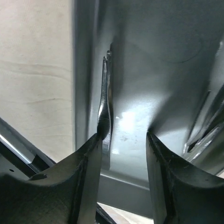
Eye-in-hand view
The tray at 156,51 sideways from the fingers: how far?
0.6 inches to the right to line up with the tray at 156,51.
